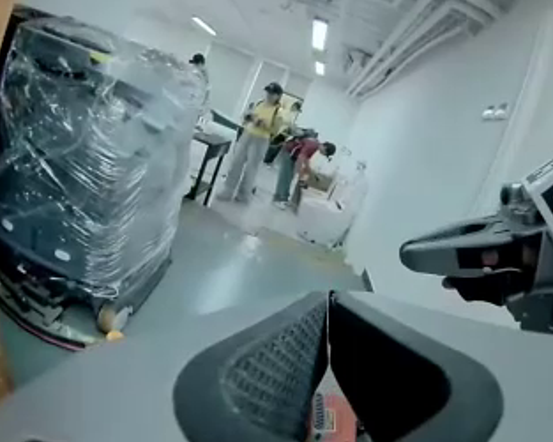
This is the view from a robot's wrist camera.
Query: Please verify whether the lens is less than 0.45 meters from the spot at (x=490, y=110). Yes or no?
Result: No.
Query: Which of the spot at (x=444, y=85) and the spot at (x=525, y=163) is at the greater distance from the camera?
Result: The spot at (x=444, y=85).
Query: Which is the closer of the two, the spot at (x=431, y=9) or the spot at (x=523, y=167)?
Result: The spot at (x=523, y=167).
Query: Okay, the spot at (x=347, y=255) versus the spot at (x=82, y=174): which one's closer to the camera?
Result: The spot at (x=82, y=174).
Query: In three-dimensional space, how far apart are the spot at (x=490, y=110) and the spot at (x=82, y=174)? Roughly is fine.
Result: 1.87 meters.
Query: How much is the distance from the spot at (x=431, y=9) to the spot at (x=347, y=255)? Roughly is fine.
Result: 2.76 meters.
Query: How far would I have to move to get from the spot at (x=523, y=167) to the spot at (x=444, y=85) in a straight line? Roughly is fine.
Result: 1.37 meters.
